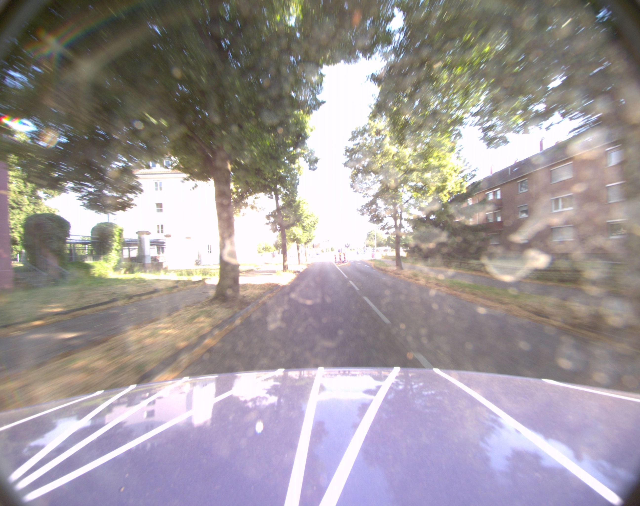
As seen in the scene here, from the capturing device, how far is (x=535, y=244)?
76.5 feet

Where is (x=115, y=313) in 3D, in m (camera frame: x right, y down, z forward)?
(-5.88, 1.64, 6.43)

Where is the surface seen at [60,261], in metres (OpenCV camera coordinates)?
(-15.18, 0.37, 13.09)

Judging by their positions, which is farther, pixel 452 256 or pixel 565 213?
pixel 452 256

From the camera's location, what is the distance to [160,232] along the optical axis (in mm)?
28465

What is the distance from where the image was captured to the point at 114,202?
890 cm

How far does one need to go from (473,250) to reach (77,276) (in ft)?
109

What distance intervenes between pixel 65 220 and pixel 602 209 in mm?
37409

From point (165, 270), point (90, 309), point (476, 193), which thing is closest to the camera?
point (90, 309)

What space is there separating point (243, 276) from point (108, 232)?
32.2ft

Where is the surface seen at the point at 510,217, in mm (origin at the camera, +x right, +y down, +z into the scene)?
(22099, -4486, 26315)

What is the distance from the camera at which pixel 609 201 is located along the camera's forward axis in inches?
681

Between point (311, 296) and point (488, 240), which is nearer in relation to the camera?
point (311, 296)

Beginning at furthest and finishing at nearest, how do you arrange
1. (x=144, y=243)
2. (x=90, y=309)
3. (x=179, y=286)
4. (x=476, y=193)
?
(x=476, y=193), (x=144, y=243), (x=179, y=286), (x=90, y=309)

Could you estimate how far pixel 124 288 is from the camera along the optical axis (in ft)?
35.2

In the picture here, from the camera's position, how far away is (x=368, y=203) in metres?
17.0

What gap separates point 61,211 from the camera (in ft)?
93.1

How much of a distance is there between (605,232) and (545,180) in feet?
23.4

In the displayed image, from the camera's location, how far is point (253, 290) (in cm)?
978

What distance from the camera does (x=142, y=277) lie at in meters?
15.4

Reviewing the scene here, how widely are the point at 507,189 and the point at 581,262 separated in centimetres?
1116

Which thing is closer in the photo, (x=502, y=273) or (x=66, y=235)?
(x=502, y=273)

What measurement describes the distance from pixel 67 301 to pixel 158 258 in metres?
19.9
